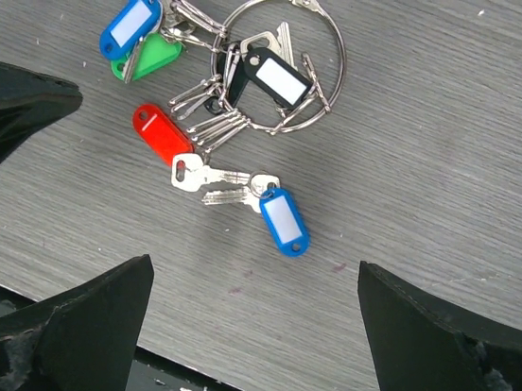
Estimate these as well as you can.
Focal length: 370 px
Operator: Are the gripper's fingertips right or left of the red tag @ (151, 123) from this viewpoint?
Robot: right
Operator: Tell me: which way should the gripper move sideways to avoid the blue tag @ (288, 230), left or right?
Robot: left
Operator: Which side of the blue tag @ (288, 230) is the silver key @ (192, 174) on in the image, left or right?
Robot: left
